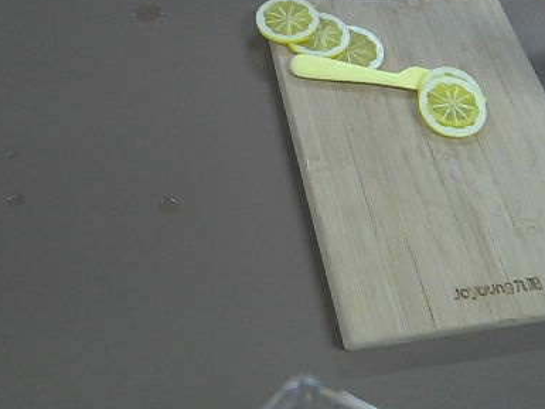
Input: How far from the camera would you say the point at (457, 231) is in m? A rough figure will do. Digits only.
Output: 0.51
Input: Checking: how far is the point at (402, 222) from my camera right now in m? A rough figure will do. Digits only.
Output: 0.51
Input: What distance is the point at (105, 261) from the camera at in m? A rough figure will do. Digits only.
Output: 0.48
